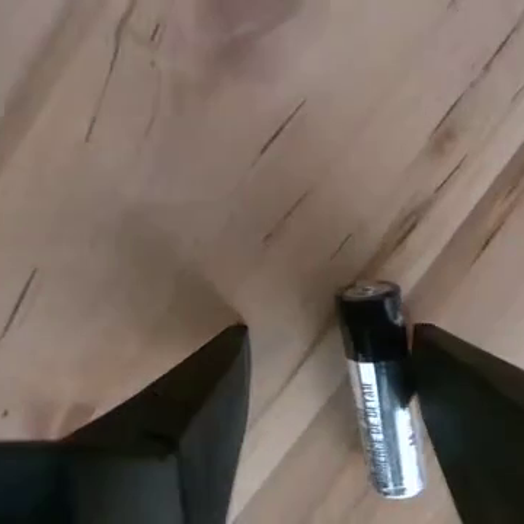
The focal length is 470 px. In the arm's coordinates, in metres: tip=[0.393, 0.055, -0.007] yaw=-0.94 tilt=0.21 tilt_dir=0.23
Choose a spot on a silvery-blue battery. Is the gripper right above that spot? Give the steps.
Silvery-blue battery: at (373, 325)
Spot straight below the gripper: (337, 345)
Gap right in the picture: about 0.006 m
Gap up in the picture: about 0.007 m
Picture right, in the arm's axes = (cos(yaw), sin(yaw)) = (cos(-0.94), sin(-0.94)) = (0.590, -0.808)
Picture up, in the arm's axes = (-sin(yaw), cos(yaw)) = (0.808, 0.590)
Move = gap right * picture right + gap up * picture up = 0.006 * (0.590, -0.808) + 0.007 * (0.808, 0.590) = (0.009, -0.001) m
Target = tip + move = (0.393, 0.055) + (0.009, -0.001) = (0.402, 0.054) m
Length of the move = sqrt(0.009^2 + (-0.001)^2) = 0.009 m
Lined up (within 0.02 m)? 0.009 < 0.02, so yes
